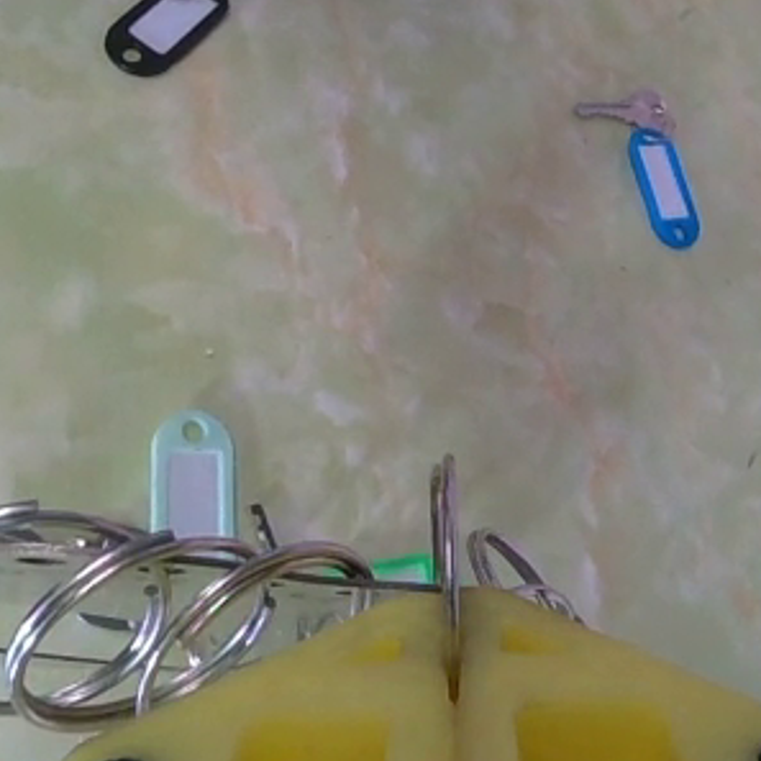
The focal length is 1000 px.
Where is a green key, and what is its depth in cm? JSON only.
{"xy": [190, 472], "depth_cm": 26.3}
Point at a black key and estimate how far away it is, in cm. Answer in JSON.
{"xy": [172, 21], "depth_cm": 31.9}
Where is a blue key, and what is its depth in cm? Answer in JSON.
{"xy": [657, 180], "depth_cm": 37.3}
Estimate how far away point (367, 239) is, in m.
0.317
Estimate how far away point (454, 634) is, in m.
0.081
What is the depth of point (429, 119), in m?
0.347
